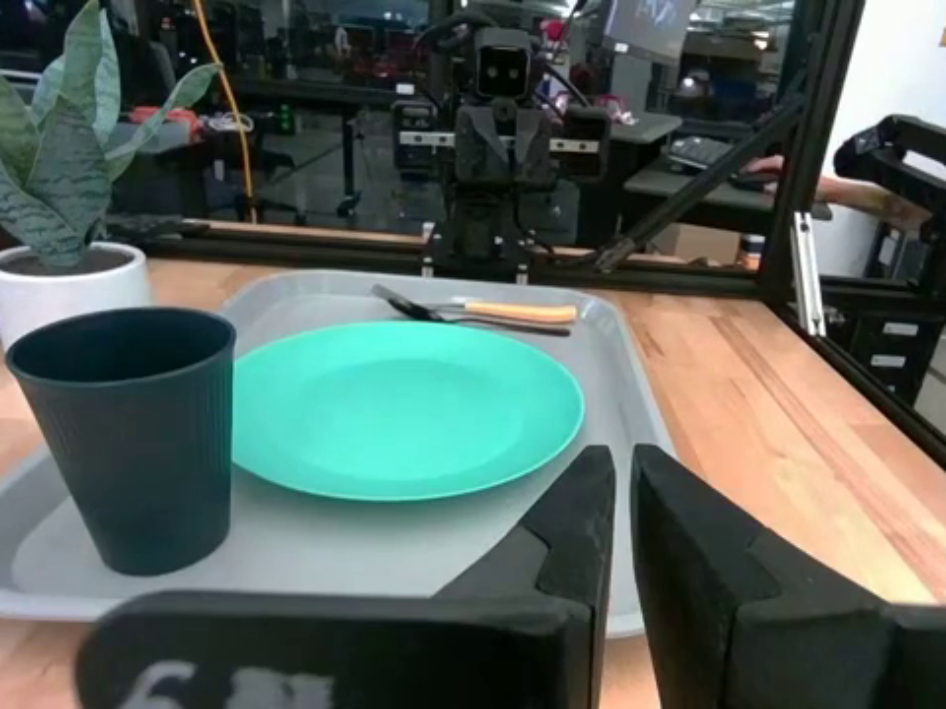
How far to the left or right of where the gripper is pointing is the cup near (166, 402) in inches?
left by 6.7
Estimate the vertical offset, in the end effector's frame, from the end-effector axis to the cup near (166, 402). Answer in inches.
down by 1.9
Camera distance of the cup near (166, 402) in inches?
10.1
